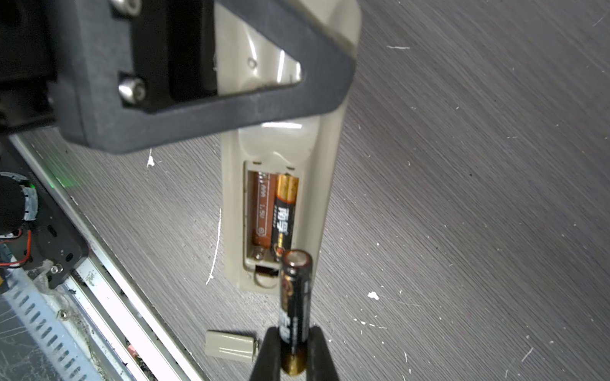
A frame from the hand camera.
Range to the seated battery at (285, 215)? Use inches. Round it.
Somewhere near 4 inches.
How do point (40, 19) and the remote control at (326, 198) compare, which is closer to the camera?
Point (40, 19), I think.
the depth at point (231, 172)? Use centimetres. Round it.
The camera is 10 centimetres from point (231, 172).
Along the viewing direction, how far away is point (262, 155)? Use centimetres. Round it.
Around 10 centimetres.
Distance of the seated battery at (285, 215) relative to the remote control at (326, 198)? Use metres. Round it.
Around 0.02 metres, point to point.
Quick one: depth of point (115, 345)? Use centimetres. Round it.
Around 28 centimetres.
